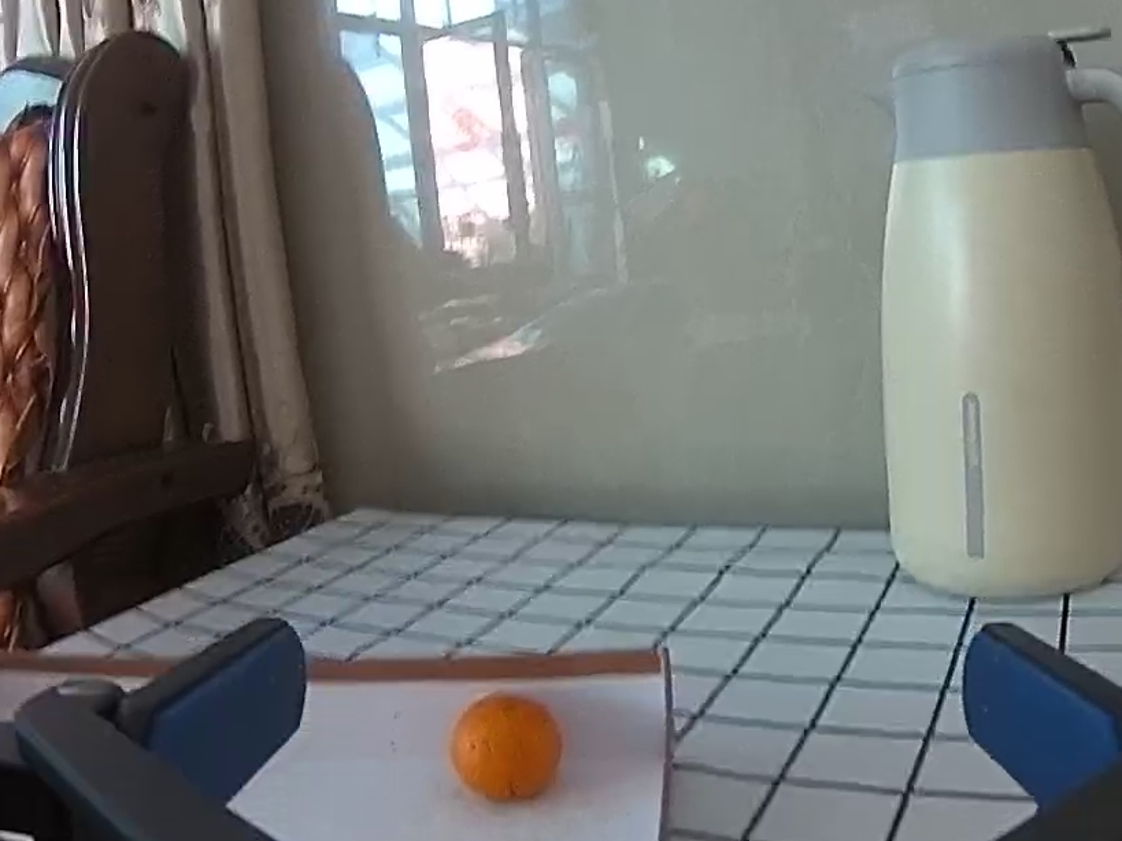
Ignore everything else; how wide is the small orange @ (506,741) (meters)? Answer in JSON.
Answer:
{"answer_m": 0.040}
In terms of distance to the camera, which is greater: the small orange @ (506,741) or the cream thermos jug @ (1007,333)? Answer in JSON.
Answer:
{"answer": "cream thermos jug"}
